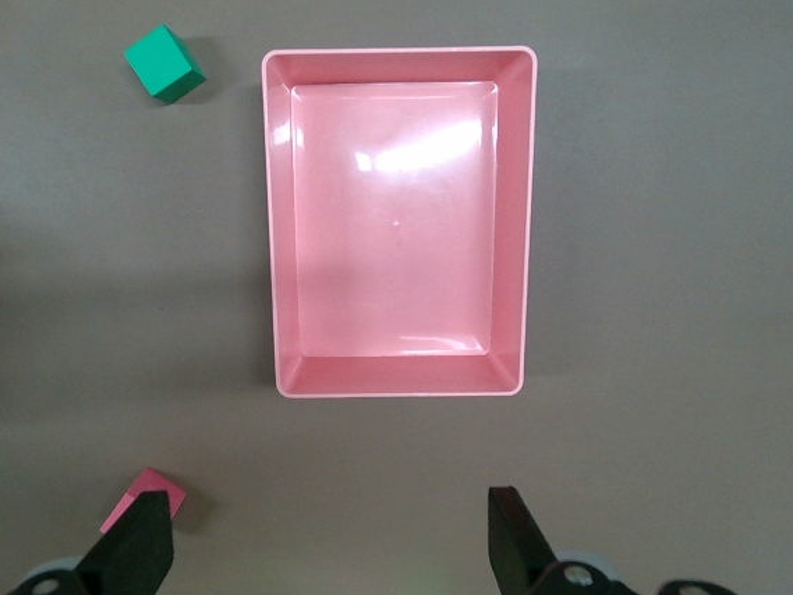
[request] Trimming the picture strip by strip from its bottom, does the pink cube at pixel x=149, y=481 survive longer than the green cube at pixel x=159, y=59?
[reply] no
[request] In top-left-origin pixel coordinates, would checking whether the y of the pink cube at pixel x=149, y=481 is below the y of the green cube at pixel x=159, y=59 numerically return true?
[reply] no
